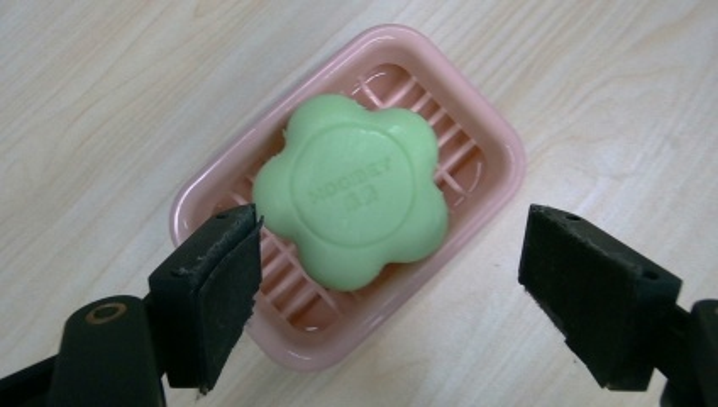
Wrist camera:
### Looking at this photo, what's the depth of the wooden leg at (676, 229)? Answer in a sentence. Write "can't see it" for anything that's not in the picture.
can't see it

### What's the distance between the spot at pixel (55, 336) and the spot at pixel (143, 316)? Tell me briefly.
About 5.5 inches apart.

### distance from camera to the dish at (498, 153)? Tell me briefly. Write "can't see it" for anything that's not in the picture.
Estimated at 5.5 inches.

